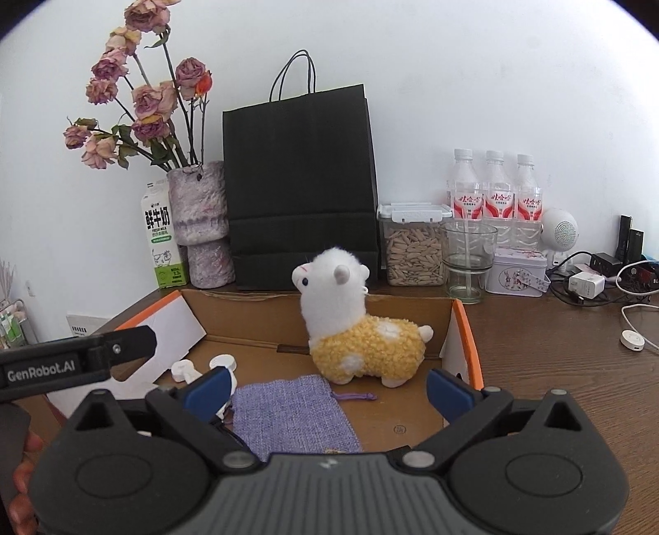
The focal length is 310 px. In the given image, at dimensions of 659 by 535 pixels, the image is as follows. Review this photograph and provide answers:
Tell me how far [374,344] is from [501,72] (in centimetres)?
56.1

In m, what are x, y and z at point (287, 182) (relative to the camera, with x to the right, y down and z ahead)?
(-0.068, -0.184, 0.461)

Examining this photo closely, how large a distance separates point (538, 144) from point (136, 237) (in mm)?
965

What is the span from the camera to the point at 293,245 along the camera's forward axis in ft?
1.63

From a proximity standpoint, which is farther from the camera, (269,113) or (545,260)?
(269,113)

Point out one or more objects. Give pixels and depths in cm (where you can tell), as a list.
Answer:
- open cardboard box (465, 329): 21.8 cm
- glass (467, 259)
- seed jar (414, 246): 46.2 cm
- purple pouch (292, 411): 24.0 cm
- black paper bag (300, 185): 45.8 cm

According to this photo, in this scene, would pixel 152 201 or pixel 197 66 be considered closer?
pixel 197 66

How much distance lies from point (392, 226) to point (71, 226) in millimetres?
1025

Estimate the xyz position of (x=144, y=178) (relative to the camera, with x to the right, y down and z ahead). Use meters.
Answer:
(-0.465, -0.299, 0.623)

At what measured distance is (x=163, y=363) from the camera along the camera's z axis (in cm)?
30.7

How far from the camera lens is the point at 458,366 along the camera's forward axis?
0.22 m

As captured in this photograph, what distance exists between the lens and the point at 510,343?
31.3 cm

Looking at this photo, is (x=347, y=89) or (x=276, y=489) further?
(x=347, y=89)

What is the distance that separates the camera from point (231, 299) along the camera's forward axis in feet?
1.12

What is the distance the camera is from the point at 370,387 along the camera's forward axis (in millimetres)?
274

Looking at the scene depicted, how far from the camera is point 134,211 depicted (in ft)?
2.19

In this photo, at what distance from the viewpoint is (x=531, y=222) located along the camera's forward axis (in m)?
0.45

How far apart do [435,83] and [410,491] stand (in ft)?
1.98
